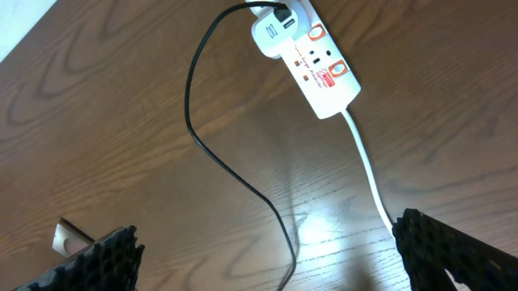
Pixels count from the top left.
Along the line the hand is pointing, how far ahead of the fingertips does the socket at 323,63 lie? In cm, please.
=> 28.2 cm.
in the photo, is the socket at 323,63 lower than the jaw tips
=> No.
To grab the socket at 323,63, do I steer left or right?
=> Right.
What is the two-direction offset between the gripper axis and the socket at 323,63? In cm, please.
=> Right by 8.5 cm, up by 2.5 cm.
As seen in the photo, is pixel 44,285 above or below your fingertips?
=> Below.
